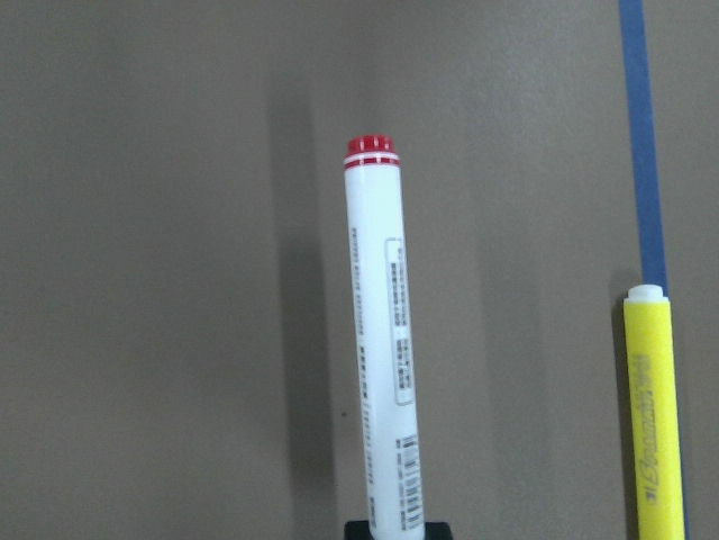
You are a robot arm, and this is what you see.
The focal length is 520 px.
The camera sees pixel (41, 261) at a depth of 0.192 m.
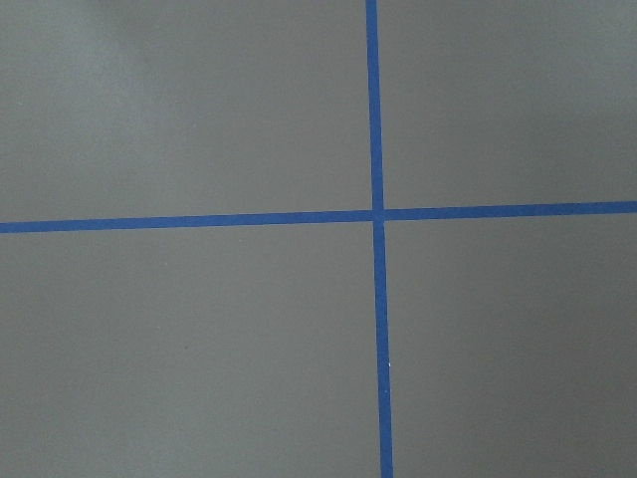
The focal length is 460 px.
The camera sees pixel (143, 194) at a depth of 0.435 m.
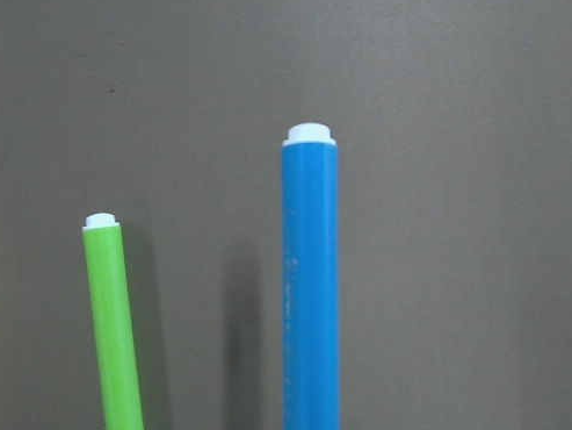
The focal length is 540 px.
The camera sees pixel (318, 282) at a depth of 0.138 m.
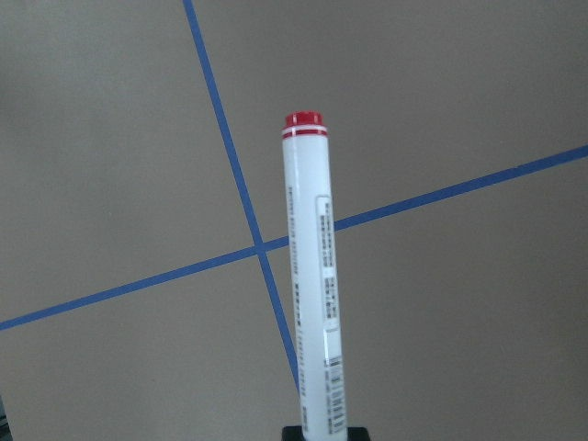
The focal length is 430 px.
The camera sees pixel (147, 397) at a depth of 0.512 m.
